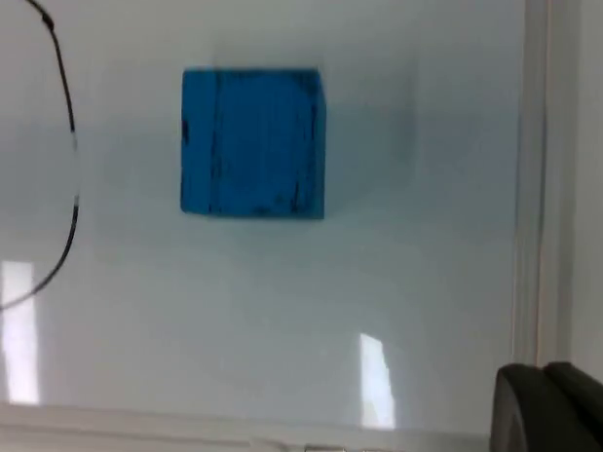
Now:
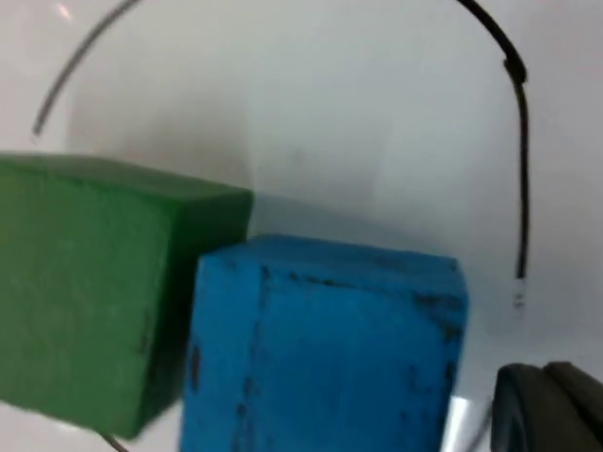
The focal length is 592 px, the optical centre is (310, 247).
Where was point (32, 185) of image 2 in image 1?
out of view
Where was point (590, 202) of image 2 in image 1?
[100, 84]
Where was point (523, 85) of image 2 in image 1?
[55, 31]
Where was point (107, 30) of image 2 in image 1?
out of view
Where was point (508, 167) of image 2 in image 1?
[57, 74]
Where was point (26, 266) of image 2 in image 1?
out of view
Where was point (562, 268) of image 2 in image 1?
[96, 122]
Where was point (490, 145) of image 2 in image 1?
[47, 65]
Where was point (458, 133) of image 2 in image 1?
[30, 62]
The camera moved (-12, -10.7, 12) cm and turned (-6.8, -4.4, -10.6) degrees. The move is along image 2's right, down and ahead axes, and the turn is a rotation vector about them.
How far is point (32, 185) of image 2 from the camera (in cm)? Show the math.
Same point in image 1: out of view, so can't triangulate
Depth ≈ 11.5 cm
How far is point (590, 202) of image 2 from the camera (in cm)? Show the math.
Same point in image 1: (100, 84)
Lens distortion: small
Corrected for the turn = (100, 84) rotated by (6.8, 4.4, 10.6) degrees = (182, -23)
Shift in x = 182 - 590 = -408 px
Pixels from centre = 182 - 310 = -128 px
Depth = (focal length * move right - pixels from centre * move ahead) / shift = (592 * (-12) - (-128) * 12) / (-408) = (-7104 - (-1536)) / (-408) = -5568 / (-408) = 13.6 cm
